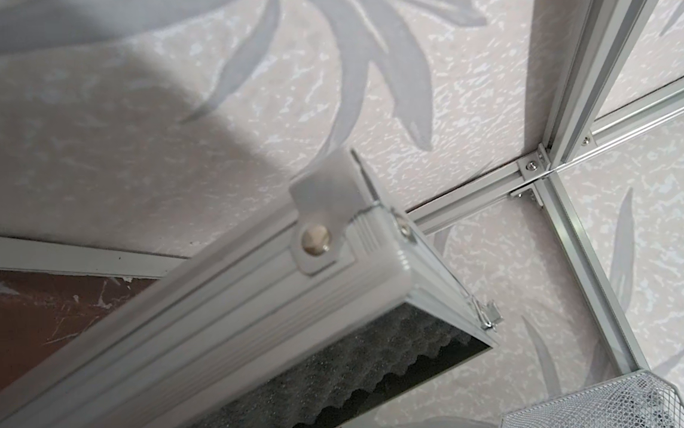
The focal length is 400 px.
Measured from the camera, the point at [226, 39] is twenty-one centimetres away.
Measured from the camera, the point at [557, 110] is thirty-eight centimetres away.
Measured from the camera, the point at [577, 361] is forty-eight centimetres away.
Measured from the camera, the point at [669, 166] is forty-eight centimetres away.
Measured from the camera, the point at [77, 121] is twenty-two centimetres away.
